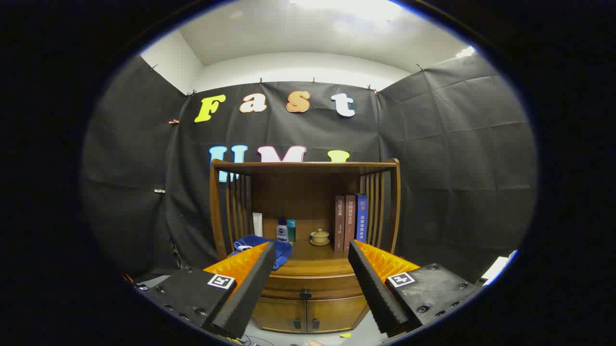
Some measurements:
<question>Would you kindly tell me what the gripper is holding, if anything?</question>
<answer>The gripper isn't holding anything; its fingers are open and empty.</answer>
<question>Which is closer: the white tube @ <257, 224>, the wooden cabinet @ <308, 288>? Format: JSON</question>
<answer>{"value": "wooden cabinet"}</answer>
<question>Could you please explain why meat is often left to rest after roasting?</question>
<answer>Resting lets the juices settle back through the meat, so less is lost when it's carved.</answer>
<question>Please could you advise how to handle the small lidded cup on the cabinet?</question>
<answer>Gently, keeping it upright and the lid on</answer>
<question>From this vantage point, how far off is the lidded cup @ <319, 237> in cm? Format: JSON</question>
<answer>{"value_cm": 63.9}</answer>
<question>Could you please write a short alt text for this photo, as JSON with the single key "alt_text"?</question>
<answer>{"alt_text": "Fisheye view of a wooden cabinet holding books and small items, with dark sheeting and colourful letters behind it and gripper fingers in front."}</answer>
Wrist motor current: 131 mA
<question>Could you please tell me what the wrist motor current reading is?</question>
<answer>The wrist motor current is 131 mA.</answer>
